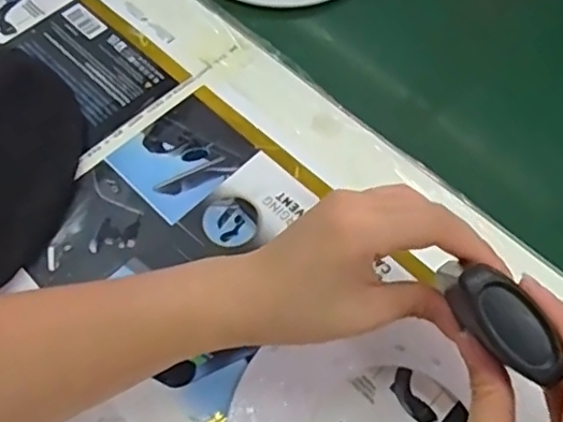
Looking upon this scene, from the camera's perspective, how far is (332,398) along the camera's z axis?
40.7cm

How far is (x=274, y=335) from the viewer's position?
32.9cm

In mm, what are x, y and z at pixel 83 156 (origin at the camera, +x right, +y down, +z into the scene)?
(-150, -42, 479)

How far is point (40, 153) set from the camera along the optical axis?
443mm

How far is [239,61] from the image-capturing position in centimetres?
53.6

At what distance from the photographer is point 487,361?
296 mm

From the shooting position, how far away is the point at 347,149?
501mm

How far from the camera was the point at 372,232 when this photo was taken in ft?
0.977

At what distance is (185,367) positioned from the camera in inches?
16.19

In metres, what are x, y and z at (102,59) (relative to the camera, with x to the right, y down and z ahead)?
(-0.153, -0.130, 0.534)

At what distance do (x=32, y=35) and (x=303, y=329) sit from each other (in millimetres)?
382

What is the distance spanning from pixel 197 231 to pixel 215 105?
4.55 inches

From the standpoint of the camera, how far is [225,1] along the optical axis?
58.5cm

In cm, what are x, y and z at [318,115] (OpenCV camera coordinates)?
(2.8, -7.7, 50.9)

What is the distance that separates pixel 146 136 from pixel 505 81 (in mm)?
395
